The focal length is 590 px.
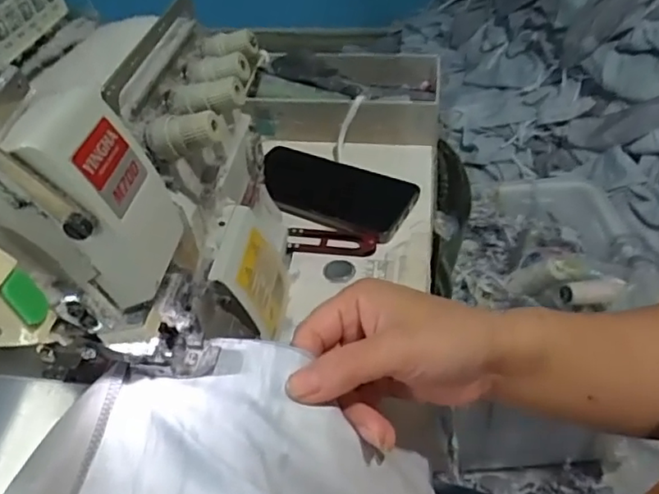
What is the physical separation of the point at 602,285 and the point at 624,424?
2.434 feet

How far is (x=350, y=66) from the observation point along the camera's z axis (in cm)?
70.6

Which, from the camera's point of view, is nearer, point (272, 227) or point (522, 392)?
point (522, 392)

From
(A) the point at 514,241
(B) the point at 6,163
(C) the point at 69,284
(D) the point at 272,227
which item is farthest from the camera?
(A) the point at 514,241

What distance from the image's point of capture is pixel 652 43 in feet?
5.906

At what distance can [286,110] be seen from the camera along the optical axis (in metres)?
0.633

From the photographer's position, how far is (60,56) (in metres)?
0.363

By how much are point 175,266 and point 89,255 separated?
0.260ft

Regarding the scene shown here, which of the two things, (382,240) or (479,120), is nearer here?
(382,240)

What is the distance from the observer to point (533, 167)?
6.420 ft

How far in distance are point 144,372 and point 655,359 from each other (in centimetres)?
31.1

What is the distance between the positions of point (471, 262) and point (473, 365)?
83.7 centimetres

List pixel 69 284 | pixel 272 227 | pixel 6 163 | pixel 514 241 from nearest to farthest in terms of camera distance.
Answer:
pixel 6 163
pixel 69 284
pixel 272 227
pixel 514 241

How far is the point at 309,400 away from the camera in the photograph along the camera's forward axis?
0.295 m

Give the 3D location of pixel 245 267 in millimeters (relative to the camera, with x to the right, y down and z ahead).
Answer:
(-53, 12, 378)

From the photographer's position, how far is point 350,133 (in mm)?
640

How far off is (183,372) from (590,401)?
24.2 cm

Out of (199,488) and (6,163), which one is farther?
(199,488)

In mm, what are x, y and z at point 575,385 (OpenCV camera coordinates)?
(145, 81, 357)

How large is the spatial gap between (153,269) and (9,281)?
0.056 metres

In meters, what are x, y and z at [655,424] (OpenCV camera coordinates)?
(0.211, 0.115, 0.394)

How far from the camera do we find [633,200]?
1610mm

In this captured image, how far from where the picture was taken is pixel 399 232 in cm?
53.2
